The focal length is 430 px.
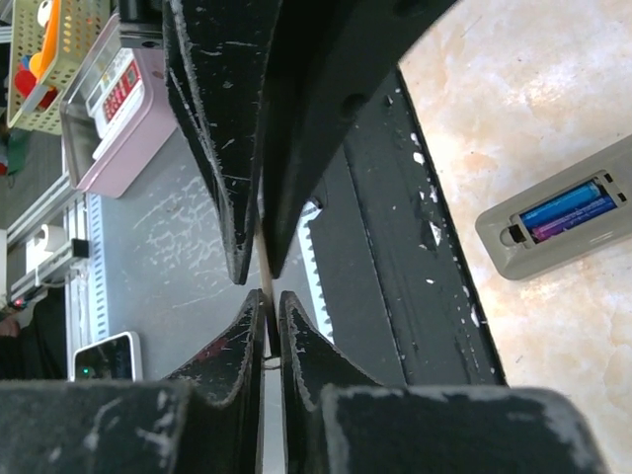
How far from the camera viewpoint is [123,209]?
0.58 meters

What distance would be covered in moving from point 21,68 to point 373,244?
2.367ft

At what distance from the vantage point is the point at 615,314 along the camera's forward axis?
255 millimetres

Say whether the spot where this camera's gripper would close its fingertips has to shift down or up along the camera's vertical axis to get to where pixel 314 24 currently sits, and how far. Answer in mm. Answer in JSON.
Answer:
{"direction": "up", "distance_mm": 71}

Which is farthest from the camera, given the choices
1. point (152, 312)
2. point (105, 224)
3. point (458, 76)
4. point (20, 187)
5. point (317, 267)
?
point (20, 187)

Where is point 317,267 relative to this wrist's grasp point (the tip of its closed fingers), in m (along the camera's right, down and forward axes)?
(0.015, 0.005, 0.224)

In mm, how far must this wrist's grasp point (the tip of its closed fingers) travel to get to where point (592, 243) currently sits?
201

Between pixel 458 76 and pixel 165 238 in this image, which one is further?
pixel 165 238

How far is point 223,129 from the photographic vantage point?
0.11m

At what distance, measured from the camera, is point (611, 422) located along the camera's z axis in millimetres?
249

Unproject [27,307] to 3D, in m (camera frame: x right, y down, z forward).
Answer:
(-0.532, 0.130, 0.745)

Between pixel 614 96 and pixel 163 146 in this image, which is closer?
pixel 614 96

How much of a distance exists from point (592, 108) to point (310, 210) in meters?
0.22

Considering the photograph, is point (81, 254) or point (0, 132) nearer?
point (81, 254)

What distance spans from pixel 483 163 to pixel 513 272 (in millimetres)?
83

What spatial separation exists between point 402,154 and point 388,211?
0.154 ft

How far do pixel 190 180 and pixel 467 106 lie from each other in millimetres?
315

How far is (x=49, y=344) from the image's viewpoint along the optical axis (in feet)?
2.23

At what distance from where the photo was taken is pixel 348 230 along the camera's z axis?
360 millimetres

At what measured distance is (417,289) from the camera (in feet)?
1.06

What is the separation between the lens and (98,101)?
0.61m

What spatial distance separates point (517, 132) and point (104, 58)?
0.56m

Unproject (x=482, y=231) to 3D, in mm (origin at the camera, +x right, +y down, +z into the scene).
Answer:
(108, -3, 285)

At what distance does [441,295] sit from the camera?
1.025 ft

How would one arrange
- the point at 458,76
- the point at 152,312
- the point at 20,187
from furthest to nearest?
the point at 20,187 > the point at 152,312 > the point at 458,76

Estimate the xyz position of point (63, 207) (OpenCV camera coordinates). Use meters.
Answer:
(-0.425, -0.049, 0.688)

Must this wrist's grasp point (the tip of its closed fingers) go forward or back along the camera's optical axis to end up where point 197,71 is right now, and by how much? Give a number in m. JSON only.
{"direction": "back", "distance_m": 0.057}
